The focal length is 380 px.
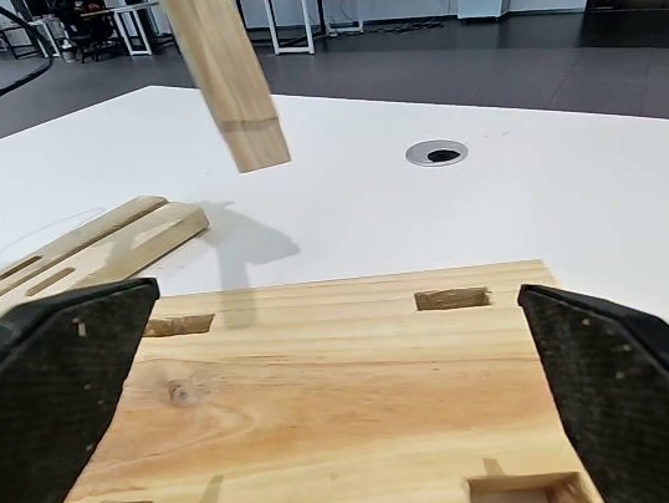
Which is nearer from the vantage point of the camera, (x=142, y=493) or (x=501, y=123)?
(x=142, y=493)

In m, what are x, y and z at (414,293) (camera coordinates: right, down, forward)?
(0.041, 0.021, 0.190)

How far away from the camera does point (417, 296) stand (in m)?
0.191

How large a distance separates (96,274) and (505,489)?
25.1 centimetres

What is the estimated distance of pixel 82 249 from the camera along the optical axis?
277 millimetres

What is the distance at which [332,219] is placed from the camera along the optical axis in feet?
0.999

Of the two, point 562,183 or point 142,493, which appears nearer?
point 142,493

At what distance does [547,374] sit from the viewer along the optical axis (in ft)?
0.279

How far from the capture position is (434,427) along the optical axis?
5.30 inches

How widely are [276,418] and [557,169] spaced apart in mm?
303

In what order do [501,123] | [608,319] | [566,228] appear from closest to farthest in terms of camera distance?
[608,319] < [566,228] < [501,123]

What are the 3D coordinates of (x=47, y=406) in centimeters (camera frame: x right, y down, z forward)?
(-4.7, 2.5, 6.2)

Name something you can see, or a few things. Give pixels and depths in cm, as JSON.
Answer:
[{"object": "board", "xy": [331, 379], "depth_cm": 15.6}]

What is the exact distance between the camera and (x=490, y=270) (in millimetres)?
198

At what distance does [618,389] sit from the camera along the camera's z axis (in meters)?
0.063

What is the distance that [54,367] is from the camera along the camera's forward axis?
0.209 ft

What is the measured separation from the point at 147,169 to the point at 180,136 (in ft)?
0.324

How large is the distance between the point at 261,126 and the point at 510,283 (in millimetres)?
160
